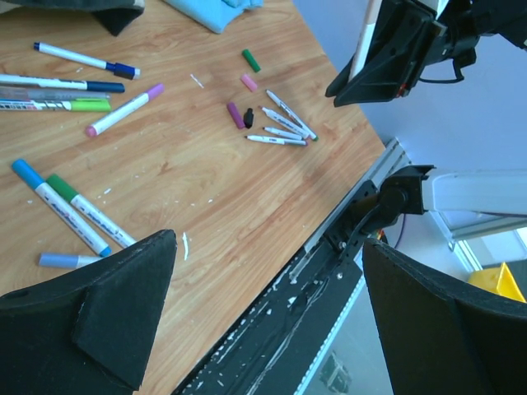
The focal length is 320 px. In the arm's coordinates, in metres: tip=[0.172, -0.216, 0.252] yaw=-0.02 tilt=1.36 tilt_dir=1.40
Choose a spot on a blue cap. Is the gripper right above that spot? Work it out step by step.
Blue cap: pixel (20, 166)
Where the gripper would land: (131, 297)
Error right in the picture ≈ -0.127 m
Error up in the picture ≈ 0.105 m
Picture right, in the arm's axes = (cos(yaw), sin(yaw)) = (cos(-0.02), sin(-0.02)) = (1.000, -0.020)
Picture up, in the arm's axes = (-sin(yaw), cos(yaw)) = (0.020, 1.000)
Move = error right × picture right + error up × picture up = -0.127 × (1.000, -0.020) + 0.105 × (0.020, 1.000) = (-0.125, 0.108) m
Target = tip + move = (0.172, -0.216) + (-0.125, 0.108) = (0.047, -0.108) m
Distance to move = √((-0.125)² + 0.108²) = 0.165 m
Lined up (within 0.02 m)? 0.165 ≥ 0.02, so no
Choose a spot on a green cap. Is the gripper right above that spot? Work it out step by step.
Green cap: pixel (62, 188)
Where the gripper would land: (131, 297)
Error right in the picture ≈ -0.089 m
Error up in the picture ≈ 0.094 m
Picture right, in the arm's axes = (cos(yaw), sin(yaw)) = (cos(-0.02), sin(-0.02)) = (1.000, -0.020)
Picture up, in the arm's axes = (-sin(yaw), cos(yaw)) = (0.020, 1.000)
Move = error right × picture right + error up × picture up = -0.089 × (1.000, -0.020) + 0.094 × (0.020, 1.000) = (-0.087, 0.096) m
Target = tip + move = (0.172, -0.216) + (-0.087, 0.096) = (0.085, -0.120) m
Distance to move = √((-0.087)² + 0.096²) = 0.130 m
Lined up (within 0.02 m)? 0.130 ≥ 0.02, so no
